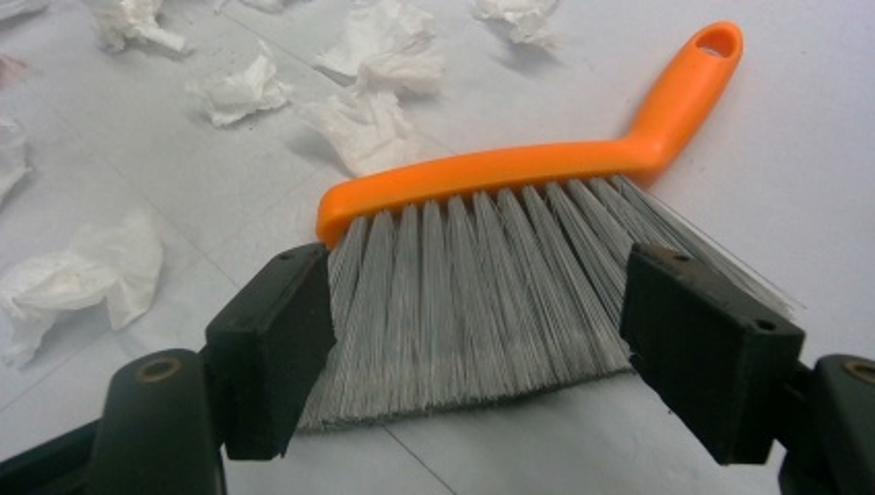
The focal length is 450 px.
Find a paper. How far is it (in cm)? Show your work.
Pixel: (232, 97)
Endpoints: (204, 110), (276, 73)
Size in pixels = √((276 - 204)² + (110 - 73)²) = 81 px
Actual size ≈ 3.4 cm
Distance from the camera = focal length × actual size / size in pixels = 450 × 3.4 / 81 = 18.9 cm
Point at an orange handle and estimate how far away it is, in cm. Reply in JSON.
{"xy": [636, 155], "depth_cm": 15.4}
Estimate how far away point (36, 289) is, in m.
0.129
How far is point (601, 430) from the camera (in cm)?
12.2
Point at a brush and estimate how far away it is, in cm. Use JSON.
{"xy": [477, 242], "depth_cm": 13.9}
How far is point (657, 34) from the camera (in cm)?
22.1
